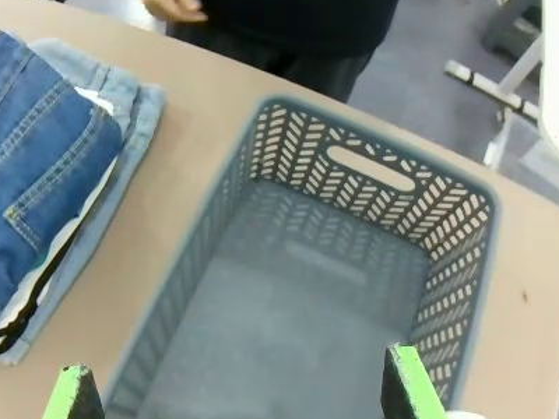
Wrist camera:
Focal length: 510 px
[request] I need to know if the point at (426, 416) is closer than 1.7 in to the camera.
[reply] no
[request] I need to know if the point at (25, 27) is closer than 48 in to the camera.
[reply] yes
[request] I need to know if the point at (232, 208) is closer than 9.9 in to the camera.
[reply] no
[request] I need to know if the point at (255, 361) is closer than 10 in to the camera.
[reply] no
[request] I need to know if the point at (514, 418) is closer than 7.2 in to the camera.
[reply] no
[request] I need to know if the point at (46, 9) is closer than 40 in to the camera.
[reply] yes
